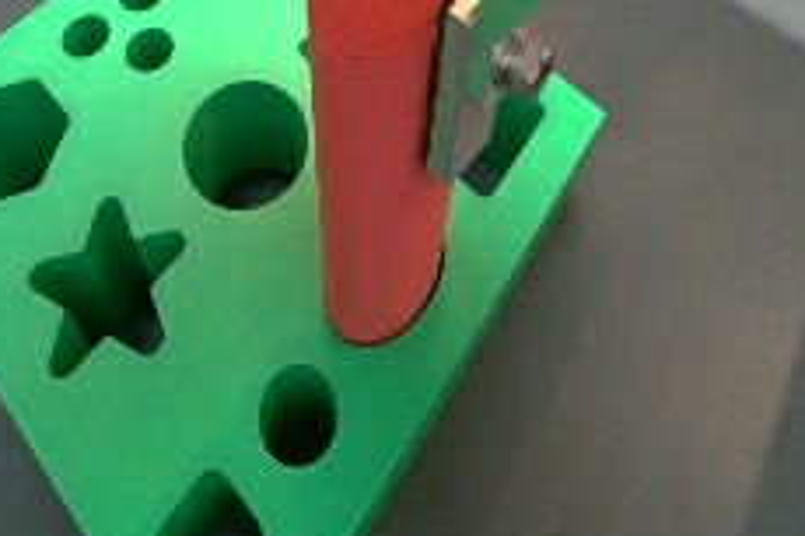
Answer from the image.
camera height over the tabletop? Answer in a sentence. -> It's 9.4 inches up.
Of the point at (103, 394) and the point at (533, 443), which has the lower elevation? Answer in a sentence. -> It's the point at (533, 443).
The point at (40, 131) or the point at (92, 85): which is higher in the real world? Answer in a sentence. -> It's the point at (92, 85).
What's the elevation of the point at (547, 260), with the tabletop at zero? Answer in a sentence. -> It's 0.0 inches up.
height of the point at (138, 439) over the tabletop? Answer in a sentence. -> Its height is 1.9 inches.
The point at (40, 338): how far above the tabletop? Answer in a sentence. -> It's 1.9 inches up.
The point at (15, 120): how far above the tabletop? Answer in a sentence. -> It's 1.3 inches up.
